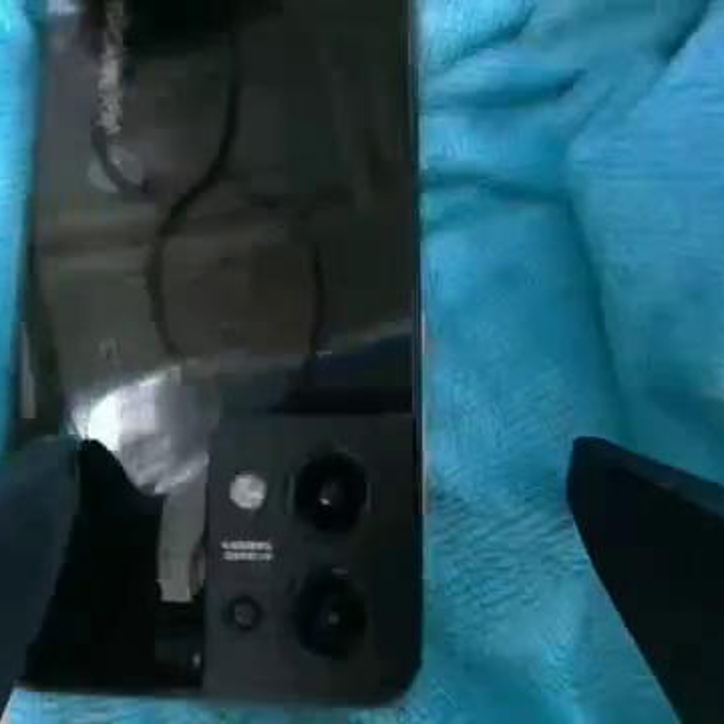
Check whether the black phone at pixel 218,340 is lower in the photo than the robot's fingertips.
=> No.
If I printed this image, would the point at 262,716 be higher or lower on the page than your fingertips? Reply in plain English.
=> The point at 262,716 is lower in the image.
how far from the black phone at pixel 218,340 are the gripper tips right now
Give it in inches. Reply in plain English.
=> Right now, the black phone at pixel 218,340 is 1.3 inches from the gripper tips.
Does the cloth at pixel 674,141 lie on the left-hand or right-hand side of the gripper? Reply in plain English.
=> For alignment with the cloth at pixel 674,141, the direction of travel is right.
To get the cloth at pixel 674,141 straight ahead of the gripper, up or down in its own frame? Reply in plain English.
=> To aim directly at the cloth at pixel 674,141, the end effector must shift, in its own frame, up.
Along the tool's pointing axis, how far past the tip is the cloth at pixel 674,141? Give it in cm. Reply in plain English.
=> In the pointing direction, the distance still to close between the jaws and the cloth at pixel 674,141 is 2.2 centimetres.
